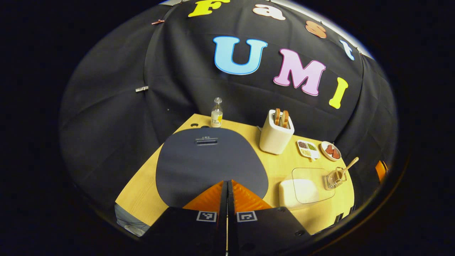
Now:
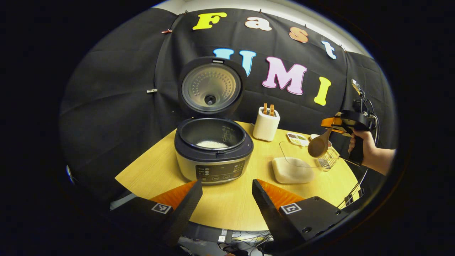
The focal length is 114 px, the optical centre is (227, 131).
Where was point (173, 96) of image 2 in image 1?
[167, 92]
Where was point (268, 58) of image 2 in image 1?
[282, 50]
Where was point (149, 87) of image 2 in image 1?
[139, 85]
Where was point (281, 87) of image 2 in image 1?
[295, 86]
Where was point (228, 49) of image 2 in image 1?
[232, 37]
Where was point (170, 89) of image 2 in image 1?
[164, 85]
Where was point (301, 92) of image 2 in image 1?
[316, 93]
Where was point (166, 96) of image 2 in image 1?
[159, 93]
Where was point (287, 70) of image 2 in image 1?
[303, 66]
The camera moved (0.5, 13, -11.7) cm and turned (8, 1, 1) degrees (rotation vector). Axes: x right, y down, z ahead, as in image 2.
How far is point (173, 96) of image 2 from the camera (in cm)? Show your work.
Same point in image 1: (167, 92)
Lens distortion: too large to triangulate
Estimated depth: about 82.7 cm
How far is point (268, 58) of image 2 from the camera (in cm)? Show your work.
Same point in image 1: (282, 50)
Lens distortion: too large to triangulate
Estimated depth: about 66.0 cm
